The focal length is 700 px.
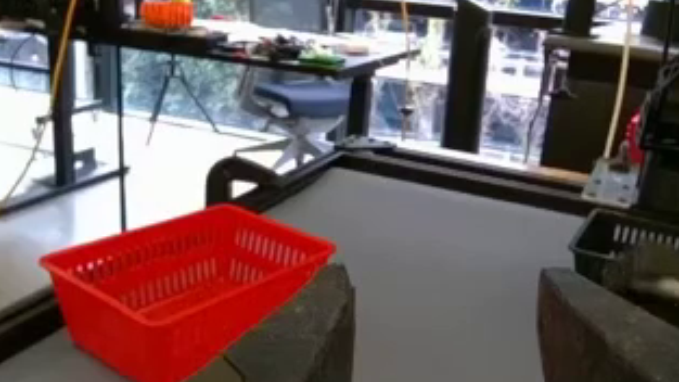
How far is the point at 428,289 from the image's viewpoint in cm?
54.0

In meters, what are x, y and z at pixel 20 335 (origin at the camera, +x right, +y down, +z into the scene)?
(-0.195, 0.088, 0.437)

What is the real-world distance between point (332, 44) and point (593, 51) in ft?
4.712

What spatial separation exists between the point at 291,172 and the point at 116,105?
279.6 cm

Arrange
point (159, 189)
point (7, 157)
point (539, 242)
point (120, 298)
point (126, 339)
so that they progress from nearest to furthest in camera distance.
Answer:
point (126, 339), point (120, 298), point (539, 242), point (159, 189), point (7, 157)

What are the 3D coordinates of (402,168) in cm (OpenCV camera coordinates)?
(7.3, -2.6, 80.6)

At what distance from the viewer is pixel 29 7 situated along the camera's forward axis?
232.4 cm

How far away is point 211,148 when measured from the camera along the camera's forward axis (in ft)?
11.998

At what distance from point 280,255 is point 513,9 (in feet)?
9.325

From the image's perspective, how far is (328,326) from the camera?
0.083m

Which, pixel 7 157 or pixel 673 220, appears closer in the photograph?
pixel 673 220

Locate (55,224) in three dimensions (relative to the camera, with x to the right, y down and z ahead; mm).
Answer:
(-1105, 131, 2781)

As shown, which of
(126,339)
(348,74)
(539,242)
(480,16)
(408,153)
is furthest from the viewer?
(480,16)

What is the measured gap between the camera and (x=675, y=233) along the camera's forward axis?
67.4cm

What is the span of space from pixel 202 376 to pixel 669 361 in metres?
0.048

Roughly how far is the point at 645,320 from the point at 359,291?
451 millimetres

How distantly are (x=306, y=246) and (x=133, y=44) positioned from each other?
1954 mm

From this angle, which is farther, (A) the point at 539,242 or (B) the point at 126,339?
(A) the point at 539,242

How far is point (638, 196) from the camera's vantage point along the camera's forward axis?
731 mm

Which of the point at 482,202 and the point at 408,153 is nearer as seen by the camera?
the point at 482,202

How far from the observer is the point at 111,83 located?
3.388 m

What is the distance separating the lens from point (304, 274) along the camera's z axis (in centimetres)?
45.2

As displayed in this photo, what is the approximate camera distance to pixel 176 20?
2320mm
